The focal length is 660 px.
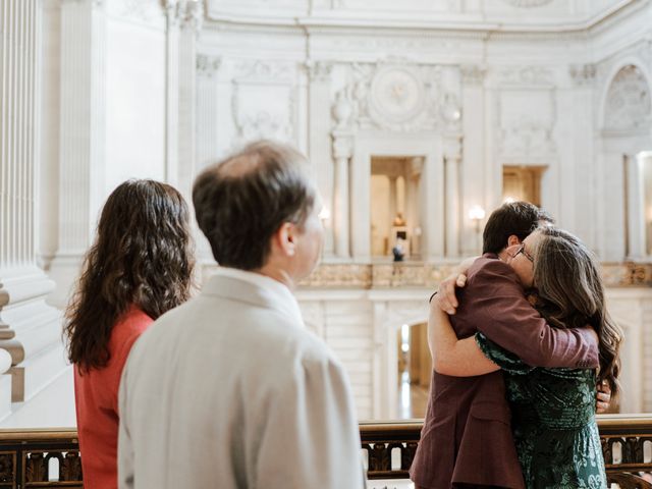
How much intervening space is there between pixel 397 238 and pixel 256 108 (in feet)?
20.1

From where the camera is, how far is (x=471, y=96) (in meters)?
20.9

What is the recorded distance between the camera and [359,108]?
20578mm

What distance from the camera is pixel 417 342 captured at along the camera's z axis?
2262 centimetres

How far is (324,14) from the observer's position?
2036 centimetres

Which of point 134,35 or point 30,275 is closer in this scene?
point 30,275

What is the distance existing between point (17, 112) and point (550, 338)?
3.57 metres

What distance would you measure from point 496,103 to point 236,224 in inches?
826

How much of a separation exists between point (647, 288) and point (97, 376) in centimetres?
1890

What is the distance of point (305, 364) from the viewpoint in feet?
4.48

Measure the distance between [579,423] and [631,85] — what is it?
2070cm

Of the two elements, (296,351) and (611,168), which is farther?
(611,168)

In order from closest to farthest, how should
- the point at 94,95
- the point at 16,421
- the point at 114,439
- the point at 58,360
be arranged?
the point at 114,439
the point at 16,421
the point at 58,360
the point at 94,95

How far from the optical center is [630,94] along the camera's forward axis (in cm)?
2039

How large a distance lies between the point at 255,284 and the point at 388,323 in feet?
55.0

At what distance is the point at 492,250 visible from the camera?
2.82 m

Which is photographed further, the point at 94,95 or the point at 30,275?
the point at 94,95

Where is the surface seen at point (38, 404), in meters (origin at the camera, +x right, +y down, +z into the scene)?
(-1.77, 0.99, 4.07)

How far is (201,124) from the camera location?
19.8 metres

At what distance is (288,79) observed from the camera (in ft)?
67.2

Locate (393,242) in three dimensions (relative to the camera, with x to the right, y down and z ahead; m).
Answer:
(2.38, -0.05, 23.20)

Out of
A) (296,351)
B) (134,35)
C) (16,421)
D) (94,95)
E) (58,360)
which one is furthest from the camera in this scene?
(134,35)

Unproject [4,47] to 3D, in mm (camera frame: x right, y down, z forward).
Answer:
(-1984, -1217, 4078)
